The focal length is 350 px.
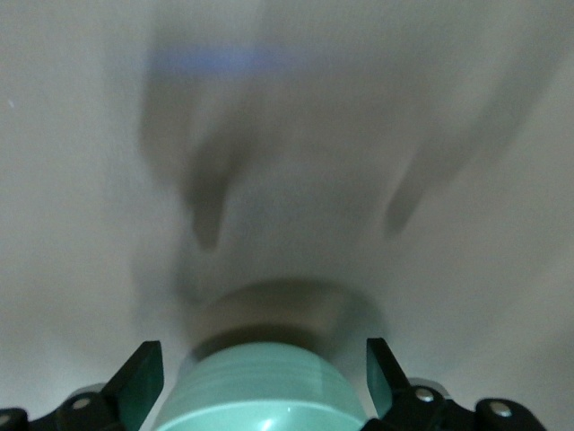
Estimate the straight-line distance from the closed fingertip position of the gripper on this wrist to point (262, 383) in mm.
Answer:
24

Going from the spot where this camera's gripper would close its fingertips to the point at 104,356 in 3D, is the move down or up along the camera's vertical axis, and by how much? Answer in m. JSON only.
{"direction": "down", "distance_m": 0.030}

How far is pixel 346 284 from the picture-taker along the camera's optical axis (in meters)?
0.20

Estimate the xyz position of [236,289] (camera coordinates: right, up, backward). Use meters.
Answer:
(-0.030, -0.041, -0.195)

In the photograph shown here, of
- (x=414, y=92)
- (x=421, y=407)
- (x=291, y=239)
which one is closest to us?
(x=421, y=407)

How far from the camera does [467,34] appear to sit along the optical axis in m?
0.13

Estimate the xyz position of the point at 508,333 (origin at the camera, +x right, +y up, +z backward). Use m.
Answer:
(0.144, -0.077, -0.226)

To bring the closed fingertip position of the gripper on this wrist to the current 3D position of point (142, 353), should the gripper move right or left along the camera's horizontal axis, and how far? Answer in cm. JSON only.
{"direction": "left", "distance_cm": 4.7}

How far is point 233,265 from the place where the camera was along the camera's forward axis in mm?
185

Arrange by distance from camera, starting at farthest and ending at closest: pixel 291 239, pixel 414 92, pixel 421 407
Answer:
pixel 291 239
pixel 414 92
pixel 421 407

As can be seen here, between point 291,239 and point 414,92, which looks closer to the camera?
point 414,92

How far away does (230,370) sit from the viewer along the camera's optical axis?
18.1 centimetres

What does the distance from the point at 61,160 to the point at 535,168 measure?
0.21 meters

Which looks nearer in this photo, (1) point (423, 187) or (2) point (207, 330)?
(1) point (423, 187)

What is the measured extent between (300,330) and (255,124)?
0.13 metres

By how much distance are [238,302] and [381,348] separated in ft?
0.30

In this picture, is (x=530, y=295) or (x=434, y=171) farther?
(x=530, y=295)

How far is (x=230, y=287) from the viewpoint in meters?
0.19

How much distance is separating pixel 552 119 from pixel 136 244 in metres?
0.20

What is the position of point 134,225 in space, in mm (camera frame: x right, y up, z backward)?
(-75, -4, -168)

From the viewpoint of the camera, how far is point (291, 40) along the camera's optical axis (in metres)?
0.13

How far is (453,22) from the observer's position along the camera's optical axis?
0.12 meters

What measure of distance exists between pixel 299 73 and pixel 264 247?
87 millimetres

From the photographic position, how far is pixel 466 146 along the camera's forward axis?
0.15 meters

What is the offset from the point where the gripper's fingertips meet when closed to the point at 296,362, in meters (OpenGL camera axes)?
(0.015, -0.020, -0.025)

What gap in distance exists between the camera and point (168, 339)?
0.706ft

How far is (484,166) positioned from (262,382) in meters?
0.15
